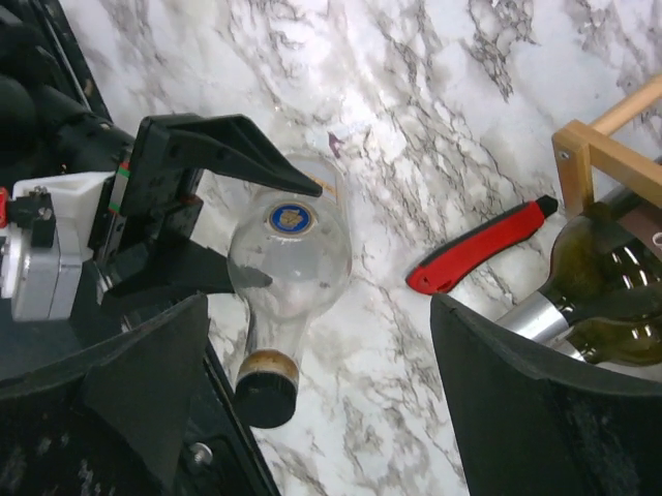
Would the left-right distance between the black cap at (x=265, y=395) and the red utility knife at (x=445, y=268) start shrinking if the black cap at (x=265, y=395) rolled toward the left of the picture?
No
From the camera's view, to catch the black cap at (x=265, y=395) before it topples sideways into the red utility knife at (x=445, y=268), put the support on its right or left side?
Right
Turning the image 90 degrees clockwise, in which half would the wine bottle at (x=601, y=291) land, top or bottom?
Bottom
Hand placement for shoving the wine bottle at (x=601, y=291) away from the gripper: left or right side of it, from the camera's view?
Left
